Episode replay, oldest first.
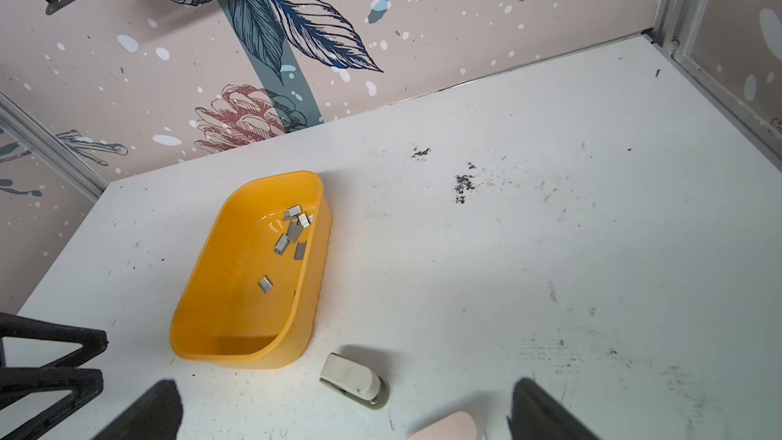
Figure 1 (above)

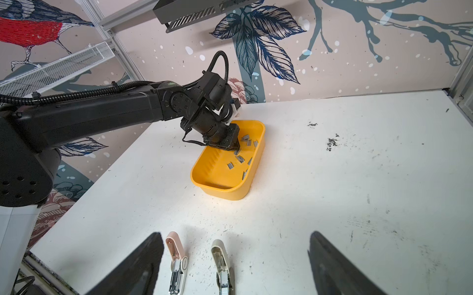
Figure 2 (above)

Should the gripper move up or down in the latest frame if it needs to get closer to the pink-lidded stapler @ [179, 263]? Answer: down
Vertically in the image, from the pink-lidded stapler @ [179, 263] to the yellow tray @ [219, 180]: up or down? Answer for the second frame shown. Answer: up
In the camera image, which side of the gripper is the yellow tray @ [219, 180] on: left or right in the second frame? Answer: left
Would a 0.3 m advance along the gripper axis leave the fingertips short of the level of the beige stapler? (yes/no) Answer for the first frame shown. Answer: no
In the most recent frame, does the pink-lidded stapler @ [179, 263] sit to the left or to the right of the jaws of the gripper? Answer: left
